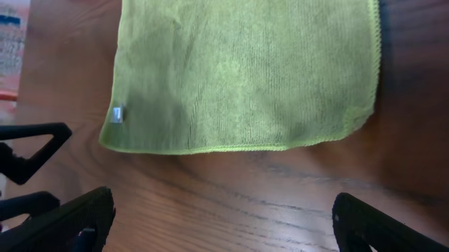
Q: Looking at the gripper, is the cloth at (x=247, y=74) off to its left or its right? Answer in JSON.
A: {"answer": "right"}
Q: In the wrist image, what vertical offset does the cloth have from the end effector's pointing axis? Answer in millimeters. Answer in JSON. Use signs: + is down.
A: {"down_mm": -34}
Q: how far in front of the tool tip is the cloth, along the approach
Answer in millimeters. Answer in JSON.
A: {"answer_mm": 105}
